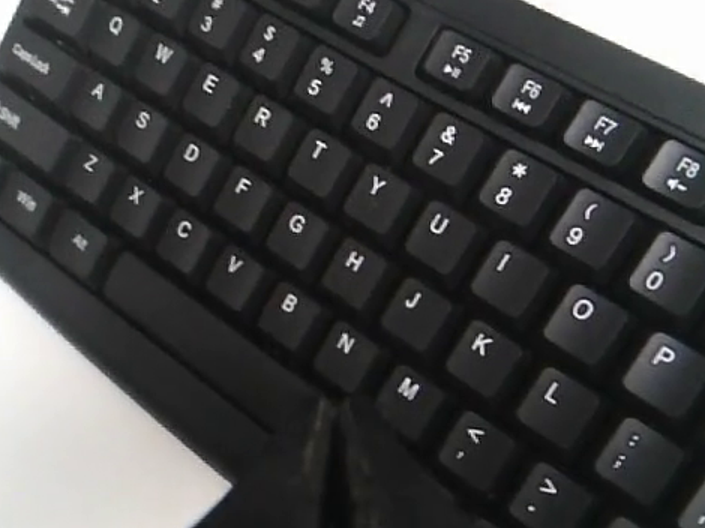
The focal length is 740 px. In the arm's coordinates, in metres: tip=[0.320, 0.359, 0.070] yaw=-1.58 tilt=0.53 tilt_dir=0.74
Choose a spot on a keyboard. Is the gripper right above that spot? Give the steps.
Keyboard: at (281, 180)
Going straight down, the gripper lands at: (421, 427)
Gap right in the picture: about -0.042 m
Gap up in the picture: about 0.063 m
Picture right, in the arm's axes = (cos(yaw), sin(yaw)) = (cos(-1.58), sin(-1.58)) = (-0.009, -1.000)
Picture up, in the arm's axes = (-sin(yaw), cos(yaw)) = (1.000, -0.009)
Move = gap right * picture right + gap up * picture up = -0.042 * (-0.009, -1.000) + 0.063 * (1.000, -0.009) = (0.063, 0.041) m
Goal = tip + move = (0.320, 0.359) + (0.063, 0.041) = (0.383, 0.400) m
Distance to move = sqrt(0.063^2 + 0.041^2) = 0.075 m
Lined up (within 0.02 m)? 0.075 >= 0.02, so no
